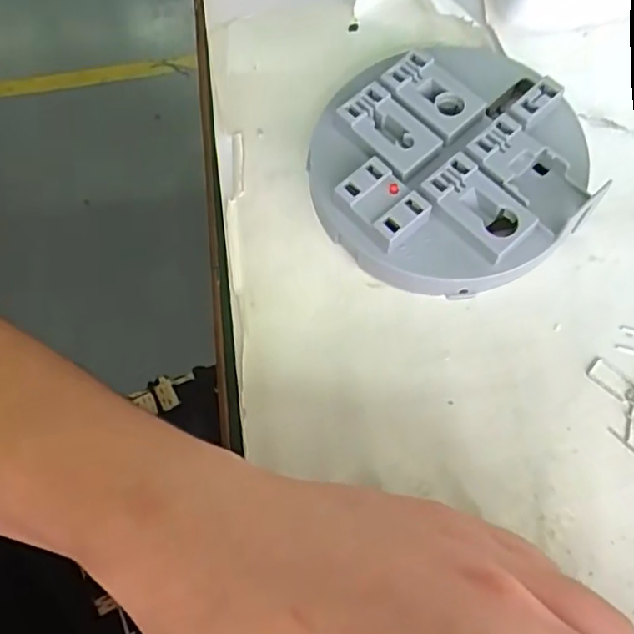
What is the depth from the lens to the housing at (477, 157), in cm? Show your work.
Edge pixels: (308, 182), (609, 182)
Actual size across the view: about 11.5 cm
Apparent size = 609 - 308 = 301 px
Focal length: about 630 px
Depth = focal length * actual size / apparent size = 630 * 11.5 / 301 = 24.1 cm
